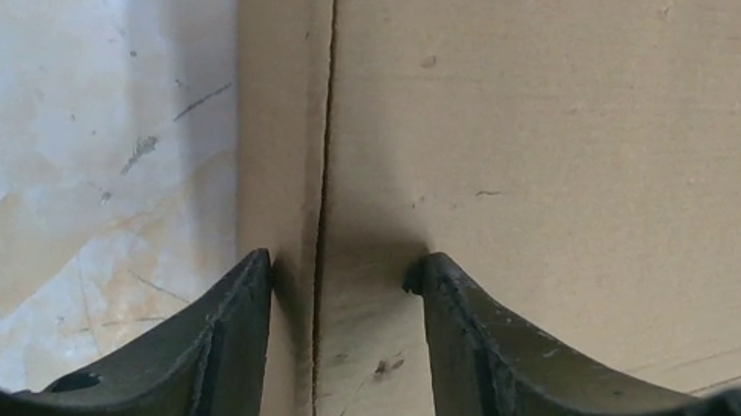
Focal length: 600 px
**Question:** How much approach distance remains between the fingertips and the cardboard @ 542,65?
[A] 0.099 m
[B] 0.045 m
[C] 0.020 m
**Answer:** [B]

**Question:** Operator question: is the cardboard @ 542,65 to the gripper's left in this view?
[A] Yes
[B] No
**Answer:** [B]

